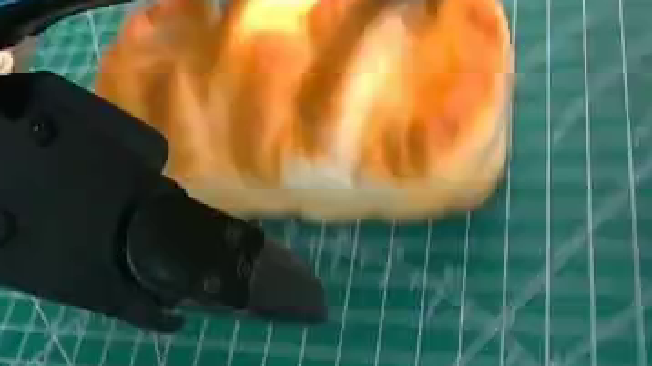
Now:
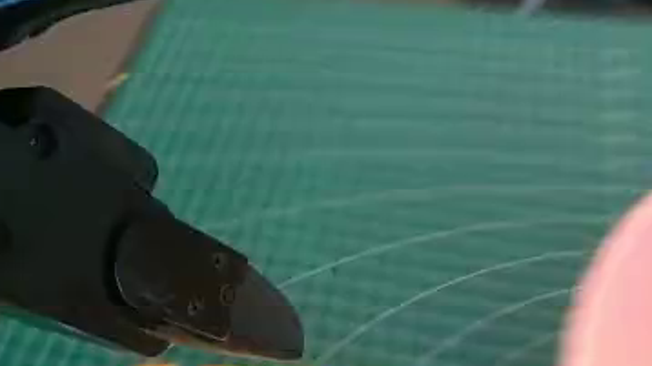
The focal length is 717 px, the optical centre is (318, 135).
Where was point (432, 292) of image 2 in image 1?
out of view
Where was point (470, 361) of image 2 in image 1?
[608, 64]
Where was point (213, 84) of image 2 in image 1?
out of view
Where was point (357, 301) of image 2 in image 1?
hidden
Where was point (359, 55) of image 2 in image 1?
out of view
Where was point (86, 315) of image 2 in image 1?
on the gripper
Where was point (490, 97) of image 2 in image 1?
out of view
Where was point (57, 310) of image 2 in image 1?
on the gripper
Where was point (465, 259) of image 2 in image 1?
out of view
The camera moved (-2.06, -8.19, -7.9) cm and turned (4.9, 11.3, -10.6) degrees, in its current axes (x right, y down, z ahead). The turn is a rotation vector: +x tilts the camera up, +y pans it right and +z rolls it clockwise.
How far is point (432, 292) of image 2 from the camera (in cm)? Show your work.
Match in image 1: out of view, so can't triangulate
Depth by eye: about 30.8 cm
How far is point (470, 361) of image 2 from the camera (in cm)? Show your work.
Match in image 1: (608, 64)
Lens distortion: small
With the camera's turn undone = (608, 64) rotated by (-4.9, -11.3, 10.6) degrees = (456, 166)
Shift in y = 166 - 361 = -195 px
Pixels from centre = 166 - 135 = 31 px
Depth = (focal length * move down - pixels from centre * move ahead) / shift = (717 * (-8.19) - 31 * (-7.9)) / (-195) = (-5872.23 - (-244.9)) / (-195) = -5627.33 / (-195) = 28.9 cm
